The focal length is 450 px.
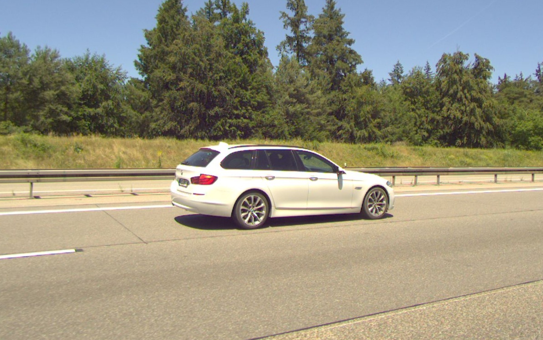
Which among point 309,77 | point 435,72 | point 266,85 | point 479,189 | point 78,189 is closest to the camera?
point 78,189

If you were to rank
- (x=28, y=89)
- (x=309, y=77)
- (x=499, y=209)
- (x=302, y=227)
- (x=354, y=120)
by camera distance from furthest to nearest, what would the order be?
(x=354, y=120) > (x=309, y=77) > (x=28, y=89) > (x=499, y=209) > (x=302, y=227)

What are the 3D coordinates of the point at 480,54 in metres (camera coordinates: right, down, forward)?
(35.33, -18.83, 76.23)

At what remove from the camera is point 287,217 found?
894cm

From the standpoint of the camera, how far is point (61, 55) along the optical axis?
175 feet

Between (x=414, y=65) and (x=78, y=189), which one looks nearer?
(x=78, y=189)

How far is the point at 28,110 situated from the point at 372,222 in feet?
167

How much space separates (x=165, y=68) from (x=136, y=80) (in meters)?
5.81

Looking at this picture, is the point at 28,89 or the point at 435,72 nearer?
the point at 28,89

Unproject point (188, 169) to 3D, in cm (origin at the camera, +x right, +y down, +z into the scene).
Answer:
(-139, -1, 753)

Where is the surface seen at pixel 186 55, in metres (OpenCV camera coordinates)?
(-10.09, -12.98, 52.09)

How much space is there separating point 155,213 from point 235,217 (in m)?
1.90

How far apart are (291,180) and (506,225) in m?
4.25

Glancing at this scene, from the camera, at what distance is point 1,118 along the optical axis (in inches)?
1775

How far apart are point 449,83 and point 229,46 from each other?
40692 mm

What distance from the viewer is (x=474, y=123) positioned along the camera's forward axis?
7426 cm

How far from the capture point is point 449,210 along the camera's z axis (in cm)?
1071

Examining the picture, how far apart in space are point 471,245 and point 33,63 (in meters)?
54.1

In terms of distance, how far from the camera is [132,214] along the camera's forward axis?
706cm

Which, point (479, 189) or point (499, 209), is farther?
point (479, 189)

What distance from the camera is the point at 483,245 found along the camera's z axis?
7028 mm

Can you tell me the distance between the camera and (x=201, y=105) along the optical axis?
50650 millimetres

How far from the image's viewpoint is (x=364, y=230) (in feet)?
26.0
